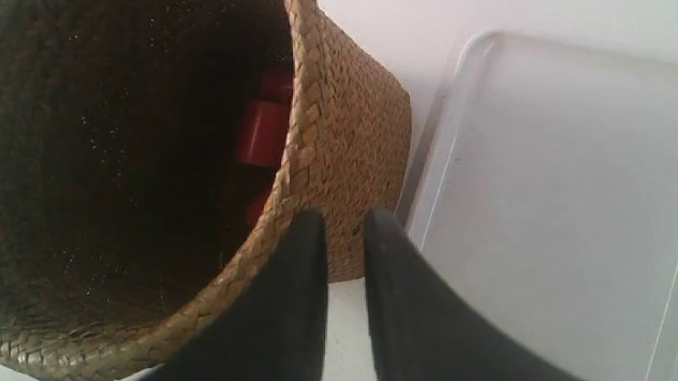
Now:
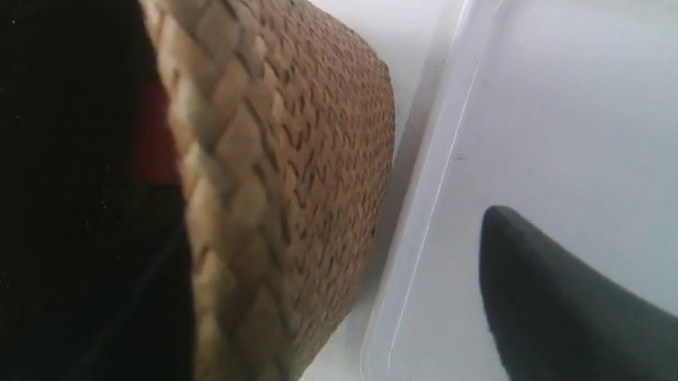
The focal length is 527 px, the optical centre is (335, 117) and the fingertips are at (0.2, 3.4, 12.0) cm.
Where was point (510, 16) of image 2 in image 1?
[489, 62]
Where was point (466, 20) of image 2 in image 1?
[461, 66]
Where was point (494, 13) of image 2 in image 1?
[478, 61]
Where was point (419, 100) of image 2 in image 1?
[430, 121]
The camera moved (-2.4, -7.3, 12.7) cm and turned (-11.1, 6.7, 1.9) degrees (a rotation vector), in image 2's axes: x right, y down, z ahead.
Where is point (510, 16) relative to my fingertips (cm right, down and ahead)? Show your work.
In image 1: (489, 62)
Lens distortion: small
Without the rotation = (489, 62) rotated by (11.1, -6.7, -1.9) degrees = (425, -46)
Disparity in x = 425 - 510 = -85 px
Pixels from centre = 425 - 335 = 90 px
Depth = (focal length * move right - pixels from centre * move ahead) / disparity = (527 * (-2.4) - 90 * 12.7) / (-85) = (-1264.8 - 1143) / (-85) = -2407.8 / (-85) = 28.3 cm
Right of the camera ~ 9.2 cm
Down from the camera ~ -5.4 cm
From the fingertips = (right, down, depth) - fingertips = (9.2, -5.4, 28.3) - (0.2, 3.4, 12.0) = (9.0, -8.8, 16.3) cm
Would closing now pinch that exact spot? no
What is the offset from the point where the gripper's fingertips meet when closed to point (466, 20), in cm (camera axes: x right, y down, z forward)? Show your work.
In image 1: (461, 66)
Lens distortion: small
Without the rotation = (461, 66) rotated by (11.1, -6.7, -1.9) degrees = (397, -42)
Disparity in x = 397 - 466 = -69 px
Pixels from centre = 397 - 335 = 62 px
Depth = (focal length * move right - pixels from centre * move ahead) / disparity = (527 * (-2.4) - 62 * 12.7) / (-69) = (-1264.8 - 787.4) / (-69) = -2052.2 / (-69) = 29.7 cm
Right of the camera = (x - centre x) * depth / focal length = (466 - 335) * 29.7 / 527 = 7.4 cm
Down from the camera = (y - centre y) * depth / focal length = (20 - 117) * 29.7 / 527 = -5.5 cm
From the fingertips = (right, down, depth) - fingertips = (7.4, -5.5, 29.7) - (0.2, 3.4, 12.0) = (7.2, -8.9, 17.7) cm
Would closing now pinch that exact spot? no
